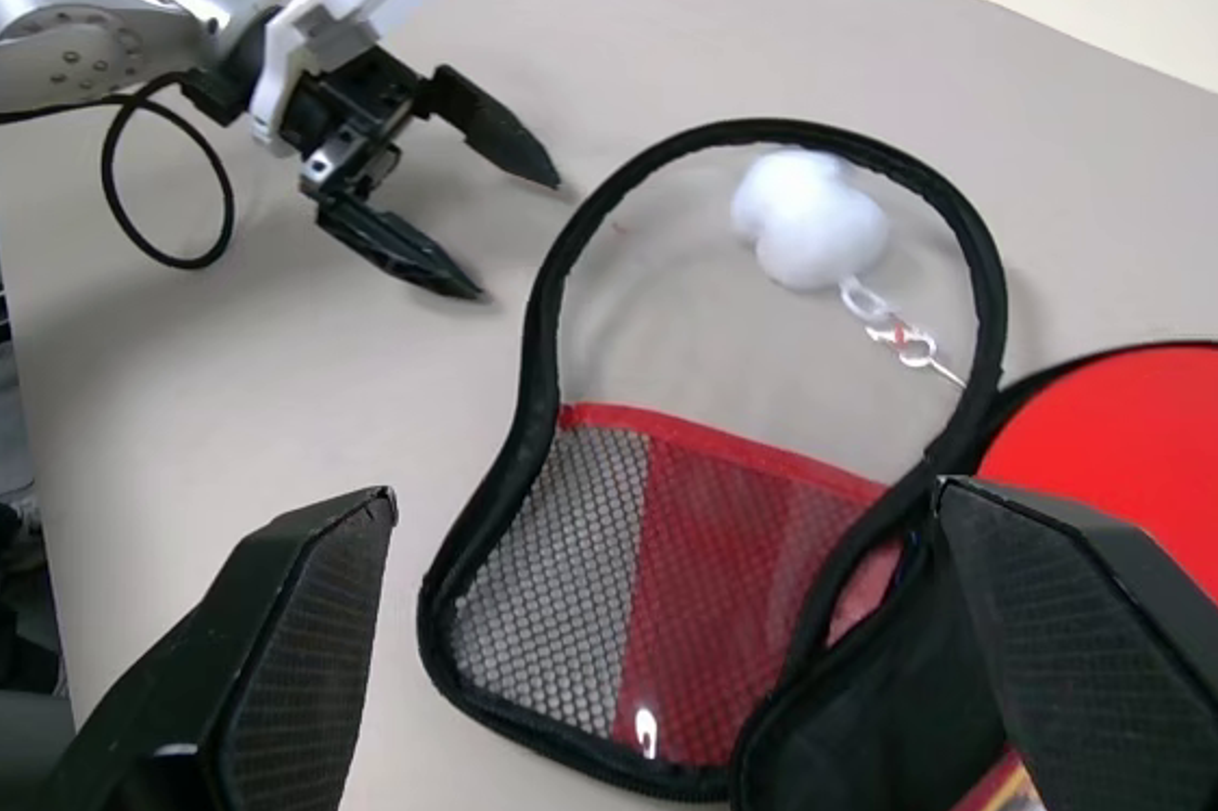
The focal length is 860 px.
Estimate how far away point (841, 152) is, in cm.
35.7
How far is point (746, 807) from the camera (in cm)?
21.8
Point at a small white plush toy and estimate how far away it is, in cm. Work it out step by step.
Position in the image: (815, 233)
Edges: (757, 163), (854, 277)
Apparent size = √((854 - 757)² + (277 - 163)²) = 150 px
Actual size ≈ 6.4 cm
Distance = focal length × actual size / apparent size = 860 × 6.4 / 150 = 36.7 cm
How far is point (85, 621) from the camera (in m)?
0.292
